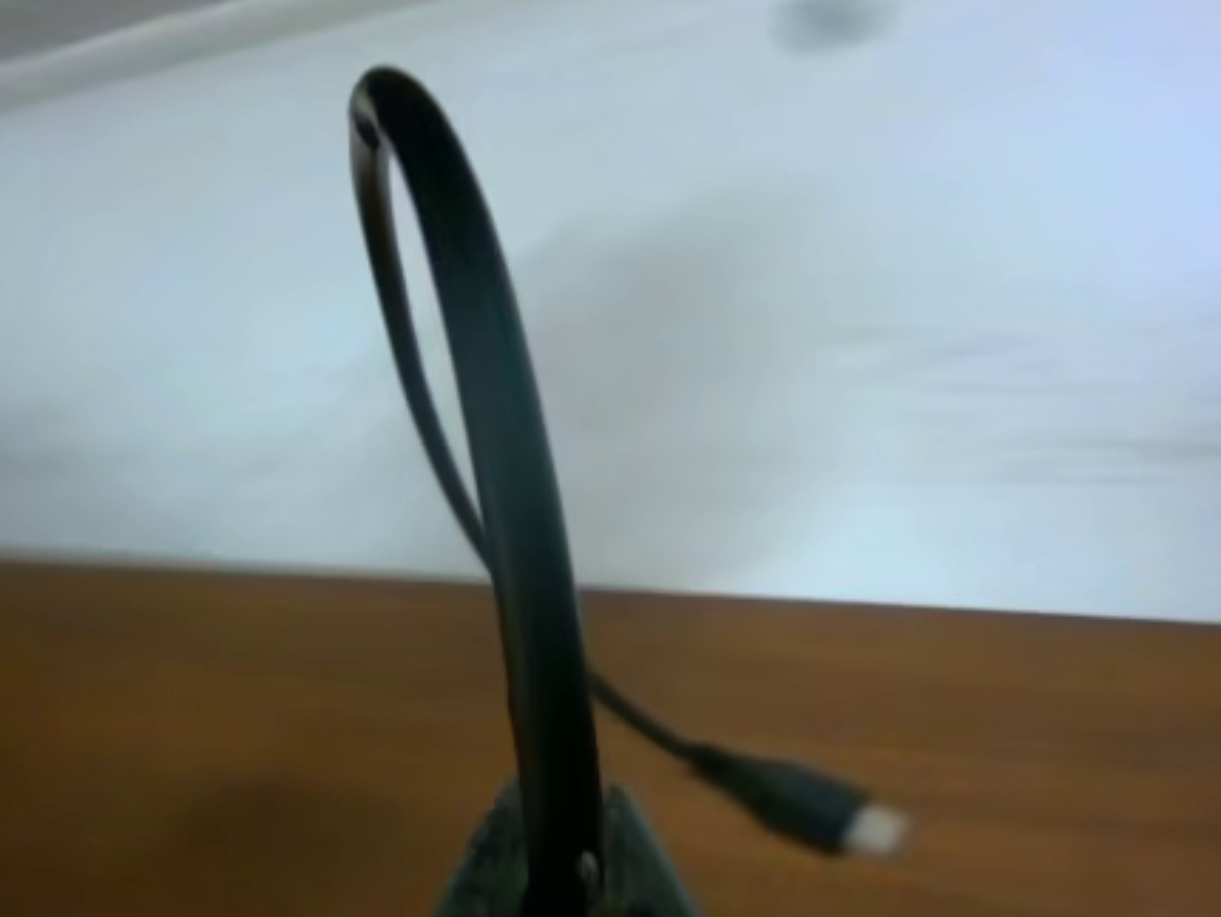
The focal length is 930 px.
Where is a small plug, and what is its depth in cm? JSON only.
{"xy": [807, 804], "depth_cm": 46.1}
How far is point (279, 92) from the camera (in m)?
0.35
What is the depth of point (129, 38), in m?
0.35
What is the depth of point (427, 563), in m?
0.63
